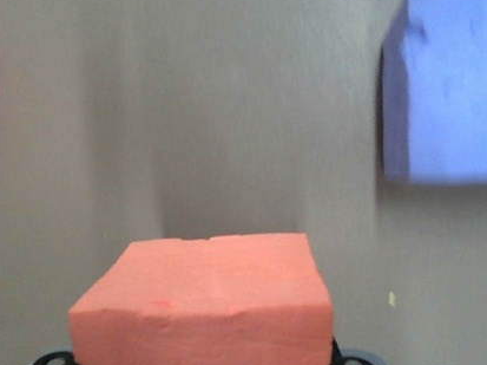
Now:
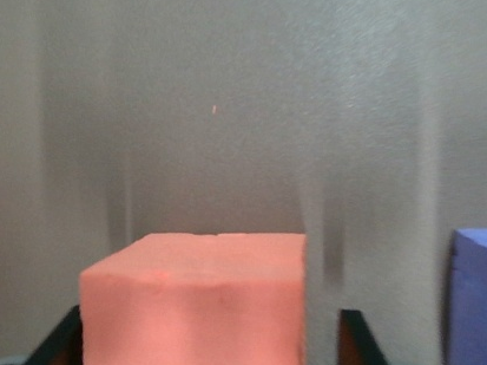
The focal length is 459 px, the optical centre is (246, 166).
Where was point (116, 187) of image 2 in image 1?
[105, 31]
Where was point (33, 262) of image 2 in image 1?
[36, 101]
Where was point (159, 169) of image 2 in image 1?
[141, 13]
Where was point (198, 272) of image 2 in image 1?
moved
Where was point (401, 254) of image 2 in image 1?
[342, 65]
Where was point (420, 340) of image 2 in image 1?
[361, 137]
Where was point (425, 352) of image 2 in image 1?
[366, 147]
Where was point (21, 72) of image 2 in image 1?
out of view
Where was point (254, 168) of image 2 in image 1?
[218, 5]
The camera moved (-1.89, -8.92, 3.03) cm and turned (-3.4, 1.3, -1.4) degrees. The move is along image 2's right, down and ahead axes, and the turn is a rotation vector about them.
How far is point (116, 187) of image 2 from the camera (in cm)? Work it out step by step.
In image 1: (105, 31)
Lens distortion: small
Without the rotation = (105, 31) rotated by (3.4, -1.3, 1.4) degrees = (94, -4)
Parallax in y = -4 − 187 = -191 px
Pixels from centre = -4 − 166 = -170 px
Depth = (focal length × move down − pixels from centre × move ahead) ÷ parallax = (459 × (-8.92) − (-170) × 3.03) ÷ (-191) = (-4094.28 − (-515.1)) ÷ (-191) = -3579.18 ÷ (-191) = 18.7 cm
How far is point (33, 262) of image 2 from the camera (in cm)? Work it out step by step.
In image 1: (36, 101)
Lens distortion: small
Without the rotation = (36, 101) rotated by (3.4, -1.3, 1.4) degrees = (23, 67)
Parallax in y = 67 − 262 = -195 px
Pixels from centre = 67 − 166 = -99 px
Depth = (focal length × move down − pixels from centre × move ahead) ÷ parallax = (459 × (-8.92) − (-99) × 3.03) ÷ (-195) = (-4094.28 − (-299.97)) ÷ (-195) = -3794.31 ÷ (-195) = 19.5 cm
